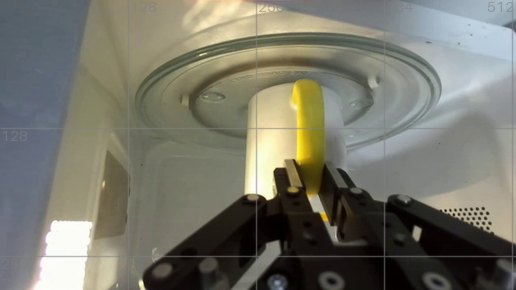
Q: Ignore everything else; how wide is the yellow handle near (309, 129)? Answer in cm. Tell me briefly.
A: Something like 1.6 cm.
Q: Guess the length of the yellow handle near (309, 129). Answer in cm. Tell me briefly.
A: 7.2 cm end to end.
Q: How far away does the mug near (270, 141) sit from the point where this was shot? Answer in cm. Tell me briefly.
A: I'd say 18.9 cm.
